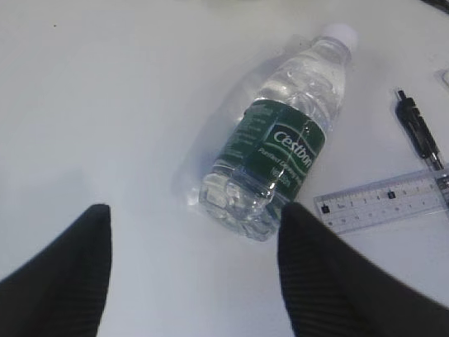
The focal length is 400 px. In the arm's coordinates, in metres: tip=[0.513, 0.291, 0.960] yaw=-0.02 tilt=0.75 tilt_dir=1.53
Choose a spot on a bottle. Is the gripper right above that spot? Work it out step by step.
Bottle: pixel (263, 163)
Where the gripper would land: (184, 266)
Offset right in the image ≈ 0.049 m
Offset up in the image ≈ 0.060 m
Image right, in the arm's axes = (cos(yaw), sin(yaw)) = (cos(-0.02), sin(-0.02)) = (1.000, -0.020)
Image up, in the arm's axes = (-sin(yaw), cos(yaw)) = (0.020, 1.000)
Move = offset right · image right + offset up · image up = 0.049 · (1.000, -0.020) + 0.060 · (0.020, 1.000) = (0.050, 0.059) m
Target = tip + move = (0.513, 0.291) + (0.050, 0.059) = (0.563, 0.350) m
Length of the move = √(0.050² + 0.059²) = 0.077 m
Lined up (within 0.02 m)? 0.077 ≥ 0.02, so no
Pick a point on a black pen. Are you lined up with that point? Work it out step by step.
Black pen: pixel (408, 114)
Where the gripper would land: (184, 266)
Offset right in the image ≈ 0.179 m
Offset up in the image ≈ 0.119 m
Image right, in the arm's axes = (cos(yaw), sin(yaw)) = (cos(-0.02), sin(-0.02)) = (1.000, -0.020)
Image up, in the arm's axes = (-sin(yaw), cos(yaw)) = (0.020, 1.000)
Move = offset right · image right + offset up · image up = 0.179 · (1.000, -0.020) + 0.119 · (0.020, 1.000) = (0.181, 0.115) m
Target = tip + move = (0.513, 0.291) + (0.181, 0.115) = (0.694, 0.406) m
Length of the move = √(0.181² + 0.115²) = 0.214 m
Lined up (within 0.02 m)? 0.214 ≥ 0.02, so no
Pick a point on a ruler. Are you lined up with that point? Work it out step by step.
Ruler: pixel (406, 196)
Where the gripper would land: (184, 266)
Offset right in the image ≈ 0.167 m
Offset up in the image ≈ 0.052 m
Image right, in the arm's axes = (cos(yaw), sin(yaw)) = (cos(-0.02), sin(-0.02)) = (1.000, -0.020)
Image up, in the arm's axes = (-sin(yaw), cos(yaw)) = (0.020, 1.000)
Move = offset right · image right + offset up · image up = 0.167 · (1.000, -0.020) + 0.052 · (0.020, 1.000) = (0.168, 0.049) m
Target = tip + move = (0.513, 0.291) + (0.168, 0.049) = (0.681, 0.340) m
Length of the move = √(0.168² + 0.049²) = 0.175 m
Lined up (within 0.02 m)? 0.175 ≥ 0.02, so no
